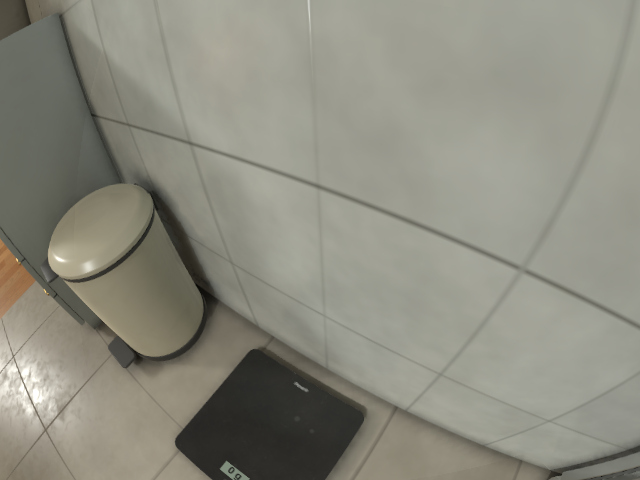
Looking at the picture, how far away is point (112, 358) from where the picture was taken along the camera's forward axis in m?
0.67

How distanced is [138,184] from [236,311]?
0.39m

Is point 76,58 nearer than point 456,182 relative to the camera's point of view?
No

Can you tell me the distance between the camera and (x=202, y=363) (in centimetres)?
67.3

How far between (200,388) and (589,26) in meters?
0.82

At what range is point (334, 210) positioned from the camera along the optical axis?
306 millimetres

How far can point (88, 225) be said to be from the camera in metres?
0.45

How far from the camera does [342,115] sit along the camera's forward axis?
0.748 ft

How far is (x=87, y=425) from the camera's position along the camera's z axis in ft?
1.74

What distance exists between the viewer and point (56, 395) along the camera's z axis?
0.57 meters

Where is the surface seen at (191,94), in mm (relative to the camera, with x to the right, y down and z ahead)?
(-147, -166, 310)

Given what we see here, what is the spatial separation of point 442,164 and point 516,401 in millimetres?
362

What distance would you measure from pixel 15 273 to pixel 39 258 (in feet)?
2.38

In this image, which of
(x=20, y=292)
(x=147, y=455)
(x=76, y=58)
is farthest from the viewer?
(x=20, y=292)

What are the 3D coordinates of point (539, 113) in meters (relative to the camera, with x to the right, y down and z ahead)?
(0.129, -0.075, 0.142)

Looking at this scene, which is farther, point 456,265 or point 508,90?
point 456,265

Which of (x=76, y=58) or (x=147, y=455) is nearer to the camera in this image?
(x=76, y=58)

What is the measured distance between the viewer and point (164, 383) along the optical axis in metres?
0.63

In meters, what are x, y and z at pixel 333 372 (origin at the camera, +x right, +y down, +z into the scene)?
(0.030, 0.296, 0.656)

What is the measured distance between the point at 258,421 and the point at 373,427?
23.9 cm

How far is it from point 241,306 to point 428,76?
0.65 m

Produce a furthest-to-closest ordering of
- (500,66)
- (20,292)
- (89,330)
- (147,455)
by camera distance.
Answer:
1. (20,292)
2. (89,330)
3. (147,455)
4. (500,66)

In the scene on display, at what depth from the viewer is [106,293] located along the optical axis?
1.518ft
